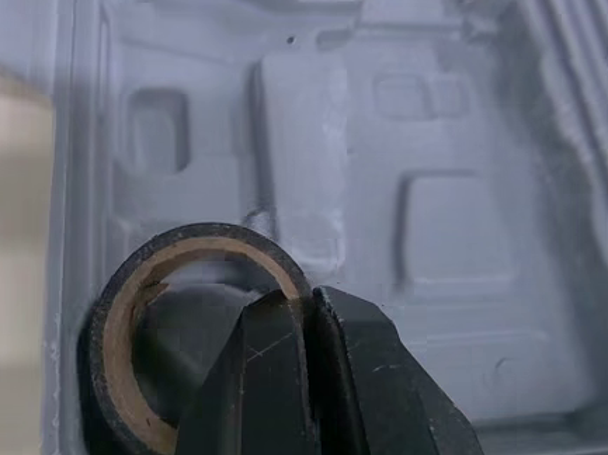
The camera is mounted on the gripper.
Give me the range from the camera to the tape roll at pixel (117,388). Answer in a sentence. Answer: Its depth is about 9.2 centimetres.
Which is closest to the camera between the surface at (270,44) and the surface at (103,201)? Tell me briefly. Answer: the surface at (103,201)
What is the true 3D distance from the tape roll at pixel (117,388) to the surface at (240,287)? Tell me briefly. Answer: Roughly 3.0 centimetres.
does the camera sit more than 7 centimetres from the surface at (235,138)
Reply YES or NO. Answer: YES
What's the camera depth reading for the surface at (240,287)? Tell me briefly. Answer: Roughly 10.7 centimetres.
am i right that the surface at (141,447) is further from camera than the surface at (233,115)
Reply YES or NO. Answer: NO
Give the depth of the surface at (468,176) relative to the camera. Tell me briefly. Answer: Around 13.8 centimetres.
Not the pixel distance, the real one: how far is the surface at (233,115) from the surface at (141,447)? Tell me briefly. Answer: ~7.6 centimetres
